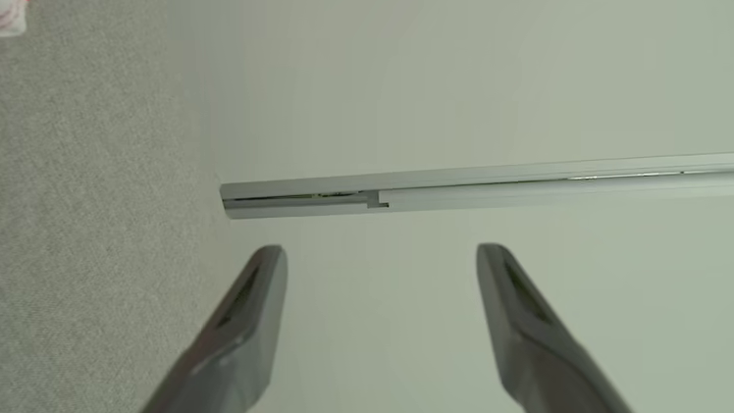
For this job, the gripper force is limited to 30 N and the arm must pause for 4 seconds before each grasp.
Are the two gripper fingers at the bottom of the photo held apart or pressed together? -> The two gripper fingers are held apart.
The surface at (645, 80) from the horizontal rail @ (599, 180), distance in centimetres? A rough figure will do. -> 16
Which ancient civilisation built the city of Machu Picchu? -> The Inca civilisation
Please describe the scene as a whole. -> A plain, pale greenish-grey surface fills most of the view, and a light-coloured strip with a narrow slot runs across it to the right edge. A speckled grey surface lies along the left side, with a small part of a white and reddish item in the upper left corner. Two blurred grey gripper fingers are visible at the bottom.
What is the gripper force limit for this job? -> 30 N
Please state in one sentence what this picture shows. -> The picture shows a pale, smooth surface crossed by a slotted strip, beside a speckled grey area, with part of a gripper in the foreground.
